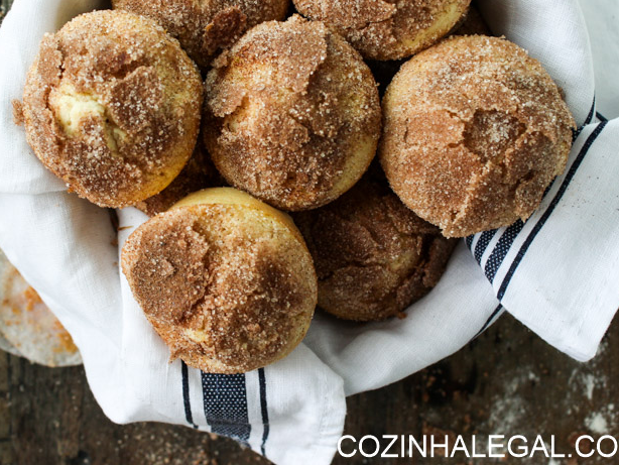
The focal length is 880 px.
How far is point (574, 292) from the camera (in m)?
0.32
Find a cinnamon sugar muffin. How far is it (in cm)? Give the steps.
Pixel: (473, 133)
Opposite edges: (449, 236), (495, 38)
Size in the image = sqrt((495 - 449)**2 + (236 - 38)**2) = 203 px
Physical size ~ 6.9 cm
Distance from the camera = focal length * physical size / size in the image = 880 * 6.9 / 203 = 29.9 cm
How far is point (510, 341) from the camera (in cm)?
41.1
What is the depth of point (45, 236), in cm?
33.3
